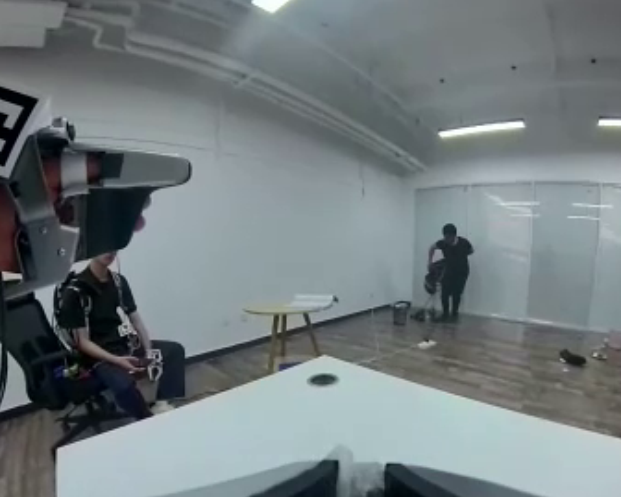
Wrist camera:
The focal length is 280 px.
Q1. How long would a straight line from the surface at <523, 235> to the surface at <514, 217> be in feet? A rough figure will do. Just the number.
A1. 1

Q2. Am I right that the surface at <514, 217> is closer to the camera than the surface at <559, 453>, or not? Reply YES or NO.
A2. NO.

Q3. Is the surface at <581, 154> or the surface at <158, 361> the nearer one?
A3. surface at <158, 361>

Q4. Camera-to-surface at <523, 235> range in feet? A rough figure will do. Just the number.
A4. 12

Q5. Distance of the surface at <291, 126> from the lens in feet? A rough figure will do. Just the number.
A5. 11

